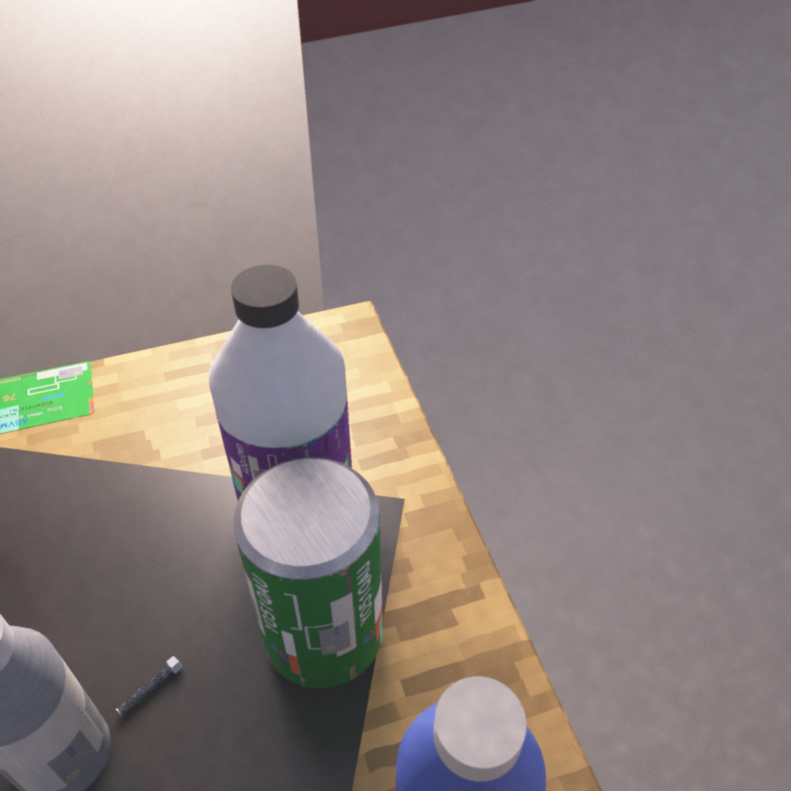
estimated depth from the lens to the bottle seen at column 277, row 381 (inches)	15.1
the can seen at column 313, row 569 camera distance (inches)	13.7
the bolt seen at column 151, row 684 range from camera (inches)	16.9
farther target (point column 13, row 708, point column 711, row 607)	point column 711, row 607
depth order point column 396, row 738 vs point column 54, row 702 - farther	point column 396, row 738
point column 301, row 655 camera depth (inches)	15.8
